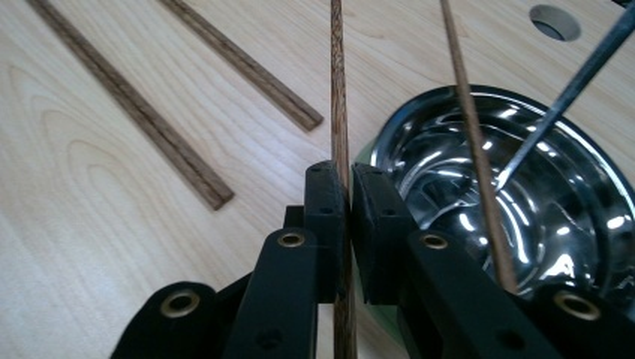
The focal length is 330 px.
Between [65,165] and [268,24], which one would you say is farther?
[268,24]

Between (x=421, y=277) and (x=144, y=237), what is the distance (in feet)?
0.522

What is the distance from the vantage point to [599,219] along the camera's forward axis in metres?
0.166

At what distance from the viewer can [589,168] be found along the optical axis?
171 mm

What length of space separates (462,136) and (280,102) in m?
0.116

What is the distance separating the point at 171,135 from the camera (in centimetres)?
19.6

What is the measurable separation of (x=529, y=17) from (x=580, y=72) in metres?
0.178

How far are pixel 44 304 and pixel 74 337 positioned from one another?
0.023m

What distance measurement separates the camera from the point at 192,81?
22.4 cm

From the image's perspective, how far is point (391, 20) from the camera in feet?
0.911

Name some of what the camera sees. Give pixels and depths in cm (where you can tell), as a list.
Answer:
- metal utensil (569,90): 17.3 cm
- single brown chopstick (339,90)
- shiny metal bowl (599,223): 16.5 cm

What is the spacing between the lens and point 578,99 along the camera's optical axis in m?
0.262

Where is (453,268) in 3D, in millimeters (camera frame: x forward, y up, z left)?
(63, -17, -26)

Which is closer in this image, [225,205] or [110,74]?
[225,205]

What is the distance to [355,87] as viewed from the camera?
0.784 ft

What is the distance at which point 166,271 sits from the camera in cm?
16.8

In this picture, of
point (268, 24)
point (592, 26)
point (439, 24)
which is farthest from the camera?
point (592, 26)

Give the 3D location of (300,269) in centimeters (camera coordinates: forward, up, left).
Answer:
(6.3, -1.7, 0.3)
